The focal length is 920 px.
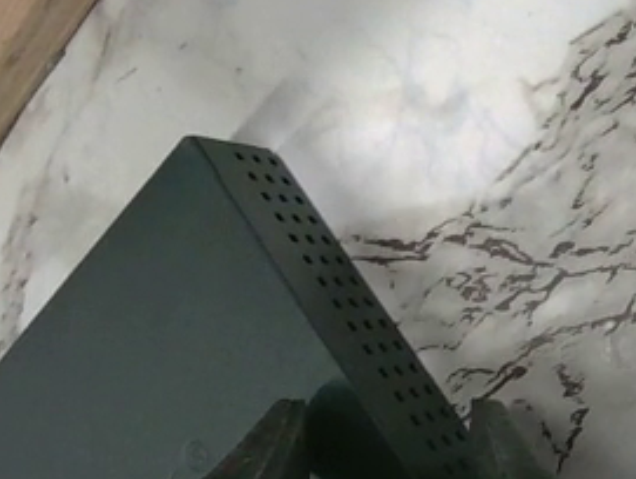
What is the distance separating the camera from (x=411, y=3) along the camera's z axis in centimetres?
17.2

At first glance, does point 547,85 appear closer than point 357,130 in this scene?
Yes

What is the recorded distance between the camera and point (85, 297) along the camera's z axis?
185 mm

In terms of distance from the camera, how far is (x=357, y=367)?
149 mm

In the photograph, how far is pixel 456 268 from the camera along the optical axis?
0.538 feet

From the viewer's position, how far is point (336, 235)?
179 mm

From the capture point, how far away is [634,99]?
0.479 ft

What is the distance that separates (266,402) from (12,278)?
4.10 inches

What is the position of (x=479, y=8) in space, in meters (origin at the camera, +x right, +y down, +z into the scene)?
(0.029, -0.041, 0.163)

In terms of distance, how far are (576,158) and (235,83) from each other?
76 mm

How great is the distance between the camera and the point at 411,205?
0.558ft

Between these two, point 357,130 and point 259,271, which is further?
point 357,130

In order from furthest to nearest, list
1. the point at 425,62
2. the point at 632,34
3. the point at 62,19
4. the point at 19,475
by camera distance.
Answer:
the point at 62,19 > the point at 19,475 > the point at 425,62 > the point at 632,34

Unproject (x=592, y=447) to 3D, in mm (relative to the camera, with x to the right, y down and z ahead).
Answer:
(46, 35, 148)

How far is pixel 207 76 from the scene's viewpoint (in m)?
0.200

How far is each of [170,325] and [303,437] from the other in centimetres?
4.7

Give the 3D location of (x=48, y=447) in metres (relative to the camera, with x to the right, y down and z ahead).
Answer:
(-0.054, 0.042, 0.190)

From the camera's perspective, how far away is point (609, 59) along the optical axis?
149mm

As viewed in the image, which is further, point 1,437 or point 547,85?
point 1,437

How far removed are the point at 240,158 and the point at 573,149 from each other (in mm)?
60

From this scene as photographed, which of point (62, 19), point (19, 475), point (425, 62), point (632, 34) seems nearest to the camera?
point (632, 34)

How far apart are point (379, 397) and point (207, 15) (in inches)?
3.77
